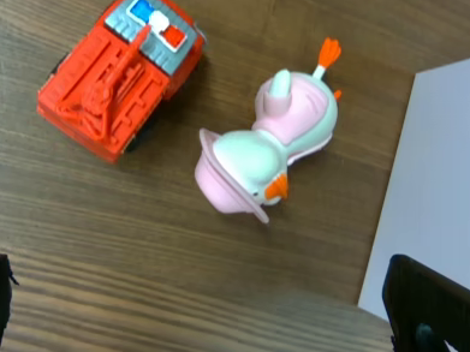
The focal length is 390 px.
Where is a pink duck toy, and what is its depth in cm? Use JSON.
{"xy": [249, 155], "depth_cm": 22.0}
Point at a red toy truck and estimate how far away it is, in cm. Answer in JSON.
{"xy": [125, 69], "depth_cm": 17.9}
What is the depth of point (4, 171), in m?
0.226
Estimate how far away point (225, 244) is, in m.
0.259
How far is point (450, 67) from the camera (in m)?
0.284
